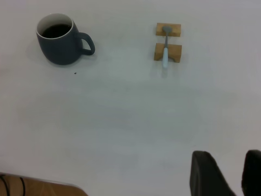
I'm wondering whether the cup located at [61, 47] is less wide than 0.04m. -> no
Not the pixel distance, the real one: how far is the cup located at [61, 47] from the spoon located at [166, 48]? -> 0.227m
